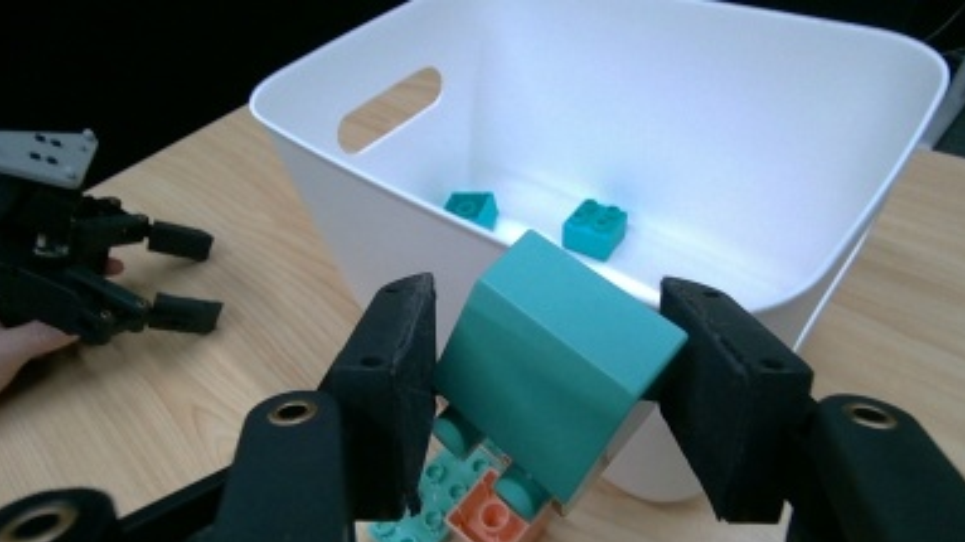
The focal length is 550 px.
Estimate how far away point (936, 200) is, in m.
0.359
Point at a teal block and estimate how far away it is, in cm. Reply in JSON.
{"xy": [560, 349], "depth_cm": 8.5}
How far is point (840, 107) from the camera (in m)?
0.243
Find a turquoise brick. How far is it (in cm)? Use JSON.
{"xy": [472, 205], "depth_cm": 37.2}
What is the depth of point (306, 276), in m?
0.390
